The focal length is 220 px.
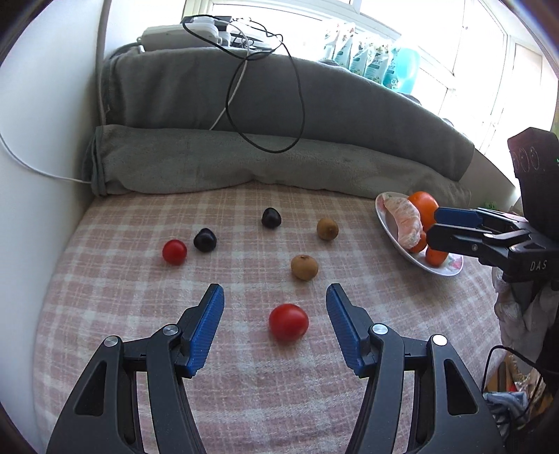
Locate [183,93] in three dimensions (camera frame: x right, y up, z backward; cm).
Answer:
(-13.1, 19.8, -24.0)

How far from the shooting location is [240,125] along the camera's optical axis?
29.3cm

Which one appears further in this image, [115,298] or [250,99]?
[250,99]

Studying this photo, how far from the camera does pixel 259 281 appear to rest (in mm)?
205

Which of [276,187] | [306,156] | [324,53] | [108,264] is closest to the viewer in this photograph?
[108,264]

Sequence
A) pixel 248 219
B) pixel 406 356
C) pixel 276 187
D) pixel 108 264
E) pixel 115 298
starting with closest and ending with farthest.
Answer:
pixel 406 356, pixel 115 298, pixel 108 264, pixel 248 219, pixel 276 187

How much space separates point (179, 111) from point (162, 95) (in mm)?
39

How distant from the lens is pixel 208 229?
219 millimetres

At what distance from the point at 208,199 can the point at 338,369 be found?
0.814ft

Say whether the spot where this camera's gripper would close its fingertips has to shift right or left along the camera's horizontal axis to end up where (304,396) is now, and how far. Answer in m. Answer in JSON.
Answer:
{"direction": "right", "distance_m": 0.023}

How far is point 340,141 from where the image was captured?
0.33m

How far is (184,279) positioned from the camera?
0.618 feet

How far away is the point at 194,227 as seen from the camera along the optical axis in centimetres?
23.7

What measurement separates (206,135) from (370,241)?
27.4 cm

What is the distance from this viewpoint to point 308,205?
1.013 ft

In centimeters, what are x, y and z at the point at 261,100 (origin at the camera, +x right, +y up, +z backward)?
(-2.1, 19.1, -26.9)

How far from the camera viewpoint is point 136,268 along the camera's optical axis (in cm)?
18.3

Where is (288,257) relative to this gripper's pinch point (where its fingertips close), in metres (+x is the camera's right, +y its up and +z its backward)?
(0.014, 0.007, -0.102)

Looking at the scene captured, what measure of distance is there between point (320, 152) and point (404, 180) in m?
0.20

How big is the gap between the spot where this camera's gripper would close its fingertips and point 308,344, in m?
0.07

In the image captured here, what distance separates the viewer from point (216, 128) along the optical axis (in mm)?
292

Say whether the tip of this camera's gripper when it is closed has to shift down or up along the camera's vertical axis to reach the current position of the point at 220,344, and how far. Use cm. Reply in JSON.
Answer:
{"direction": "down", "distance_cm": 5.5}

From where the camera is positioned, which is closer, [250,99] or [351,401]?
[351,401]

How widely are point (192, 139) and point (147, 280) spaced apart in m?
0.20

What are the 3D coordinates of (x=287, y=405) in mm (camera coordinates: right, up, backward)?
(9, -130, -123)

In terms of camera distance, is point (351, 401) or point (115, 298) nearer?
point (351, 401)

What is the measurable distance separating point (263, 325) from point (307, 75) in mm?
322
